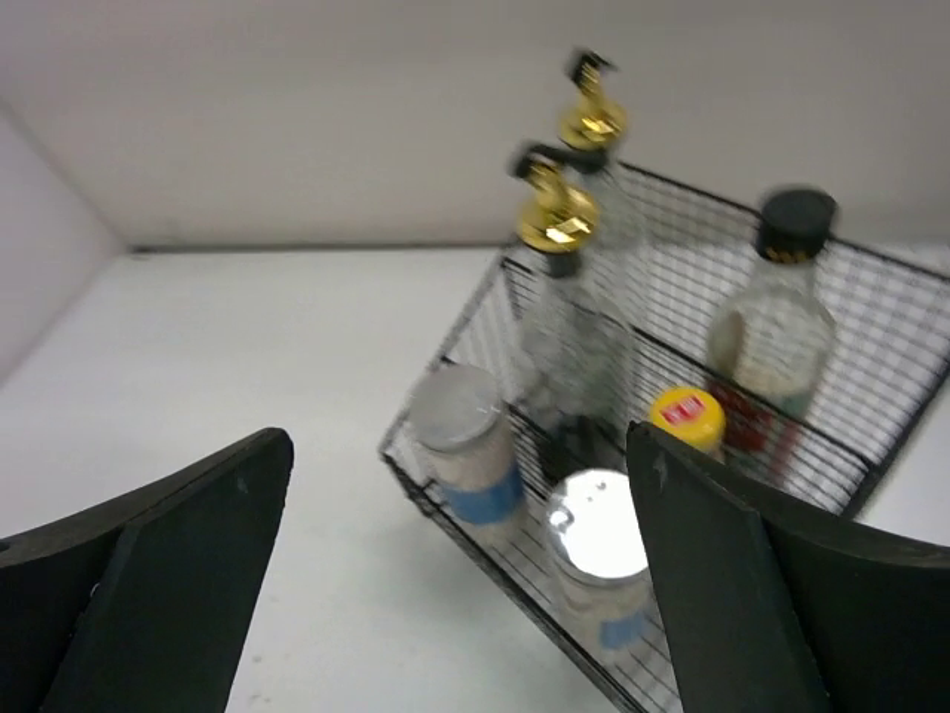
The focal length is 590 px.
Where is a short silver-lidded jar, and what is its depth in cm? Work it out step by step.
Pixel: (456, 407)
Opposite edges: (435, 471), (512, 441)
Size in pixels = √((512 - 435)² + (471 - 441)²) = 83 px
Physical size ≈ 5.0 cm
Depth = focal length × physical size / size in pixels = 590 × 5.0 / 83 = 35.5 cm
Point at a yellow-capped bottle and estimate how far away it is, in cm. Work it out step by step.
Pixel: (685, 412)
Opposite edges: (658, 397), (723, 432)
Size in pixels = √((723 - 658)² + (432 - 397)²) = 74 px
Physical size ≈ 3.2 cm
Depth = focal length × physical size / size in pixels = 590 × 3.2 / 74 = 25.5 cm
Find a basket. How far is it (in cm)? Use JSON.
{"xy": [885, 372], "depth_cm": 50.5}
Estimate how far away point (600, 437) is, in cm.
37.7
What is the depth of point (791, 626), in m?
0.07
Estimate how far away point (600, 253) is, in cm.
34.7
